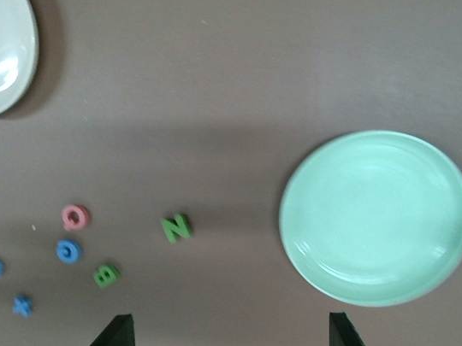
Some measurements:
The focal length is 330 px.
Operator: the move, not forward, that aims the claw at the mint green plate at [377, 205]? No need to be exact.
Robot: right 15 cm, up 3 cm
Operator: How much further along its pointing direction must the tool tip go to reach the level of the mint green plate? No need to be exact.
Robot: about 21 cm
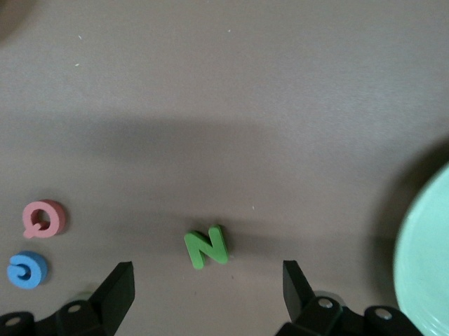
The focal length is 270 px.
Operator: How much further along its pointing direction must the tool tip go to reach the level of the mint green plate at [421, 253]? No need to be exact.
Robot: about 4 cm
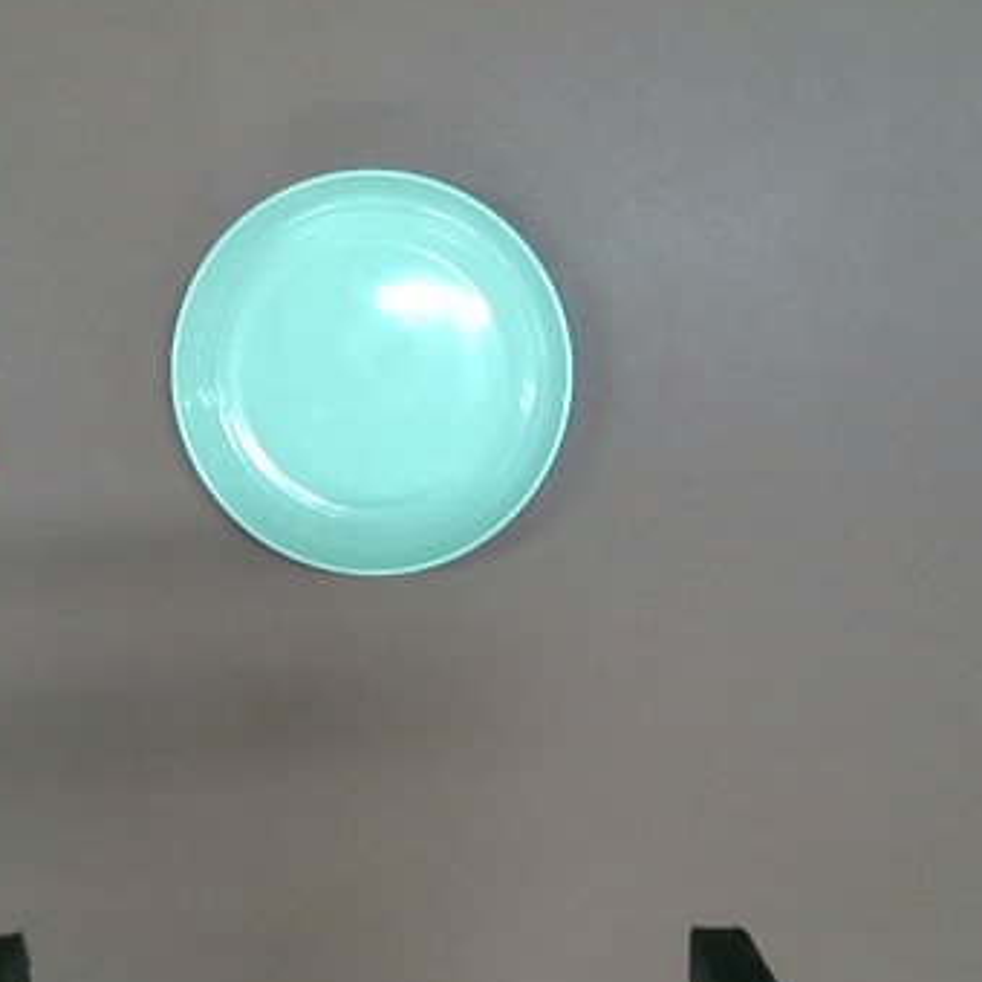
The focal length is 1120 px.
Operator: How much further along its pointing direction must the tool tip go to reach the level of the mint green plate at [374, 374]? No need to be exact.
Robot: about 42 cm
